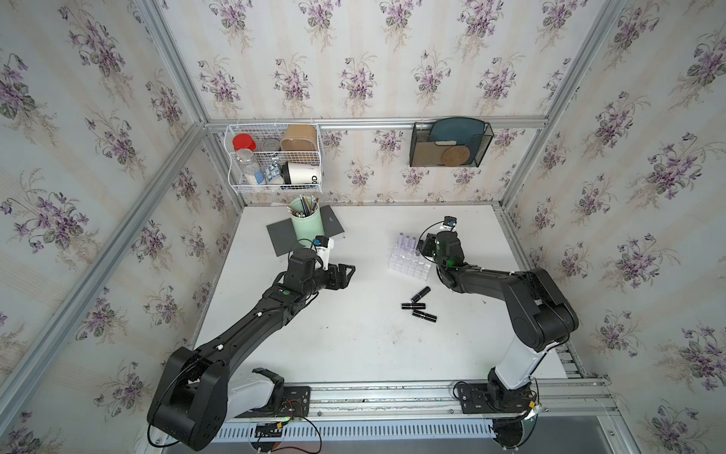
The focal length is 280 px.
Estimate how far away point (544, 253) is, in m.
1.038
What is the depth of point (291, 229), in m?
1.001
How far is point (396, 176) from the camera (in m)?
1.173
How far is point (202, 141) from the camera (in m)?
0.979
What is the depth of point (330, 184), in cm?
119.6
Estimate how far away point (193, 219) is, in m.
0.937
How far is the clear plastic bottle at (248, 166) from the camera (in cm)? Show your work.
Actual span: about 12.4 cm
Edge pixels: (241, 148), (256, 184)
Apparent span = sqrt((256 - 241)^2 + (184 - 148)^2) = 39 px
Distance = focal length * actual span / apparent span = 280 * 12.4 / 39 = 89.0 cm
